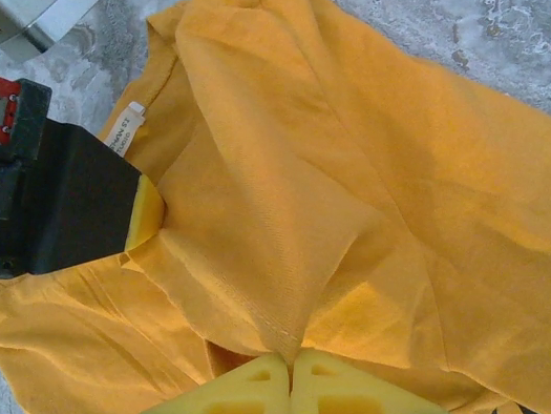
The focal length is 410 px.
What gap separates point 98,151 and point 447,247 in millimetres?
141

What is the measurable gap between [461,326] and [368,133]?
0.292 ft

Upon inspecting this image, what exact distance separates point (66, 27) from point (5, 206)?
74mm

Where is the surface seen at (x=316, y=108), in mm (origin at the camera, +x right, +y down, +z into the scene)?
(19, -45, 187)

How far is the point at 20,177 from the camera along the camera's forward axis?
13.9 centimetres

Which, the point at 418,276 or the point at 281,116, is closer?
the point at 418,276

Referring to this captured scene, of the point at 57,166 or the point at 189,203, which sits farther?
the point at 189,203

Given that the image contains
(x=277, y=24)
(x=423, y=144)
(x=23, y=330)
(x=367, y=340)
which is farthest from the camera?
(x=23, y=330)

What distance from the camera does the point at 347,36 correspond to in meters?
0.199

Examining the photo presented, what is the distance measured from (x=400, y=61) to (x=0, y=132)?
15.9 centimetres

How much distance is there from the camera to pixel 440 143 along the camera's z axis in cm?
17.0

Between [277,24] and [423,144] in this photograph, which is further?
[277,24]

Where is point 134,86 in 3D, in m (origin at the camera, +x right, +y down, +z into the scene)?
(-0.085, -0.073, 0.252)

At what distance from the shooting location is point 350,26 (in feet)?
0.656

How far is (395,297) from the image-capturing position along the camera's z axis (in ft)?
0.465

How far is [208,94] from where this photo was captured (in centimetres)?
15.7

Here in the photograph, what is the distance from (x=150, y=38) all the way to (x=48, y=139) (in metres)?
0.139

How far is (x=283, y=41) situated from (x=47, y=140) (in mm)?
109

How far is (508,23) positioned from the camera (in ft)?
0.621

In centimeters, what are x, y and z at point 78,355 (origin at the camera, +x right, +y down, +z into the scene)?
(-10.3, 7.7, 21.2)

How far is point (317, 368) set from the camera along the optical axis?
0.266 feet

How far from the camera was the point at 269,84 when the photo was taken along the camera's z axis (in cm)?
18.8

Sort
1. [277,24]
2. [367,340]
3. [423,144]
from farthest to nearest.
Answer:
1. [277,24]
2. [423,144]
3. [367,340]
